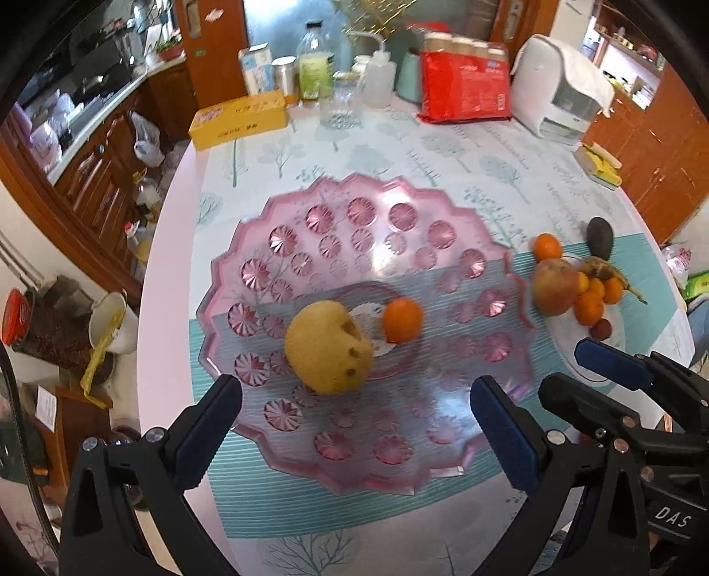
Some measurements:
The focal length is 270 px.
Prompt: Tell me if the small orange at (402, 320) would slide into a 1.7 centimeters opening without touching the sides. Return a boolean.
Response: False

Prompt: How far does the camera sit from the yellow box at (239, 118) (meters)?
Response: 0.368 meters

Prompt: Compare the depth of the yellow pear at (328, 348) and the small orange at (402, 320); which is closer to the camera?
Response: The yellow pear

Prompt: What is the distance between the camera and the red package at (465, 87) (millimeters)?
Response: 379 millimeters

